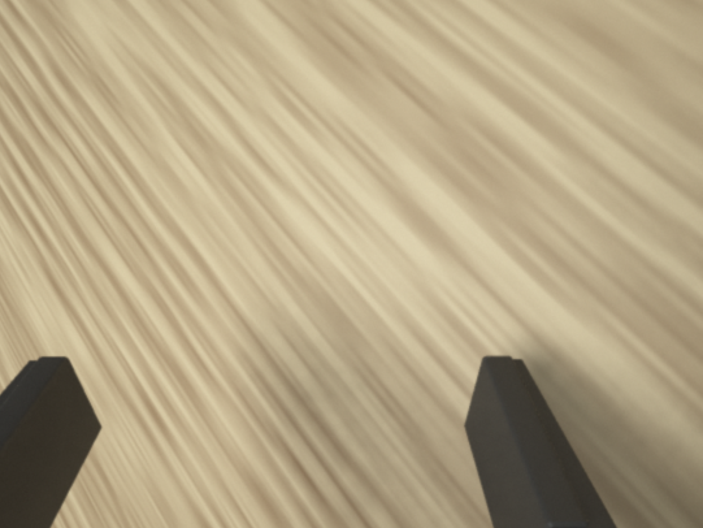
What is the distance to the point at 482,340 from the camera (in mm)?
114

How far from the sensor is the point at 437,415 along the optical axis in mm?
120

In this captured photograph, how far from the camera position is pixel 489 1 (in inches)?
4.37

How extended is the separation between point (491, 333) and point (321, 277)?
52 millimetres

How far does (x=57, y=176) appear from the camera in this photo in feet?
0.65

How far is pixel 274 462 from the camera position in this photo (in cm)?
14.6

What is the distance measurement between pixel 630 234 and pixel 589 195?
0.040ft

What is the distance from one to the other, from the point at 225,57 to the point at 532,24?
0.316 feet

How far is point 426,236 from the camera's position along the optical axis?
0.12m

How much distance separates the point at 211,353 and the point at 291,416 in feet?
0.13

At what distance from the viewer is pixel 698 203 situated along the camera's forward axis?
93mm

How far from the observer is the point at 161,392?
17.1cm

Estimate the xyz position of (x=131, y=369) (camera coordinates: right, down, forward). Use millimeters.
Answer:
(-92, 45, 179)

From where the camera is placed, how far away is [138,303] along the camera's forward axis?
0.576 feet

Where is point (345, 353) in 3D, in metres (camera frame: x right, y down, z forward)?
(-0.002, 0.027, 0.132)

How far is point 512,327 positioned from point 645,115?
5.4cm

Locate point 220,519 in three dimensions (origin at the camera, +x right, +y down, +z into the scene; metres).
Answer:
(-0.049, 0.096, 0.159)

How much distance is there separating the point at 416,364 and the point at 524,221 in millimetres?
47
